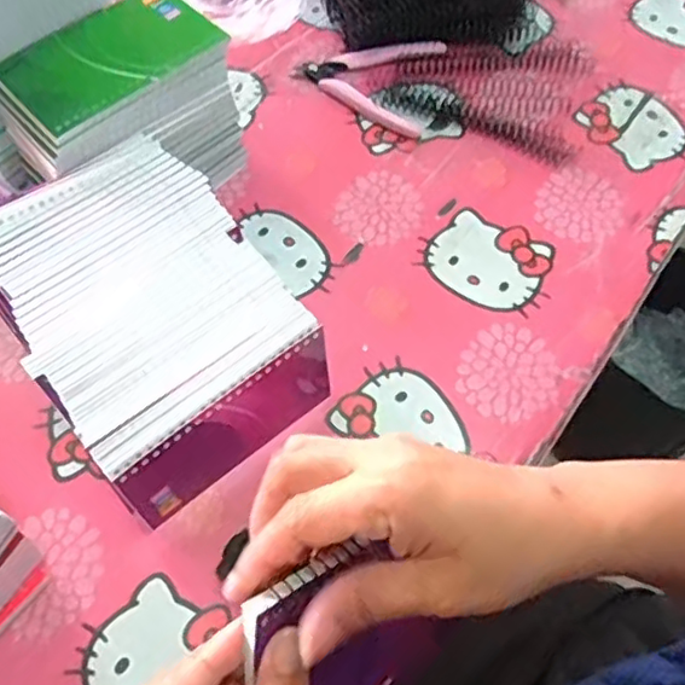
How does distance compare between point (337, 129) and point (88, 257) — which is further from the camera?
point (337, 129)

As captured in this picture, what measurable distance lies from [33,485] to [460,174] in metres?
0.364

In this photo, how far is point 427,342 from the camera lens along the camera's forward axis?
0.458 metres

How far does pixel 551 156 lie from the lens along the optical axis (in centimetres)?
53.1

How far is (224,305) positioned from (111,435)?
9.1cm

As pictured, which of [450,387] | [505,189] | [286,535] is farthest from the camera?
[505,189]

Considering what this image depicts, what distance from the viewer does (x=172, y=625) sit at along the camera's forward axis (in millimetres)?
373

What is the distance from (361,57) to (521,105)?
0.445 feet

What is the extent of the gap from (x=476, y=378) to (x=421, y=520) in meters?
0.216

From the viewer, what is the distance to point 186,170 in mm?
421

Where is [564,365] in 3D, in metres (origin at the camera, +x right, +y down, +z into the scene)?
(0.141, 0.014, 0.452)

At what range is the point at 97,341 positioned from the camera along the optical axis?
14.42 inches

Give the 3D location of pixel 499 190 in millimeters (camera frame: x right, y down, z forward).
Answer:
(116, -113, 521)

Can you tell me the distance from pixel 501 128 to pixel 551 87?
0.066 metres

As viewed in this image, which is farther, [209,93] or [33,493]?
[209,93]

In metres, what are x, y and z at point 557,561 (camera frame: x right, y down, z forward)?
(0.077, 0.078, 0.257)

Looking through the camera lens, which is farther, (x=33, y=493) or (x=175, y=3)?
(x=175, y=3)

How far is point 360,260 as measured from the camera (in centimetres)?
48.6

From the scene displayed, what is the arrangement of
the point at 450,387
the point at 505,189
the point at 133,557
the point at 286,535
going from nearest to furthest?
the point at 286,535 → the point at 133,557 → the point at 450,387 → the point at 505,189

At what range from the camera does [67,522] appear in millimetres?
396

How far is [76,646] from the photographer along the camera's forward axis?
0.366m

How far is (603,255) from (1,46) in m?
0.419

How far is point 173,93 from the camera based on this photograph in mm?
435
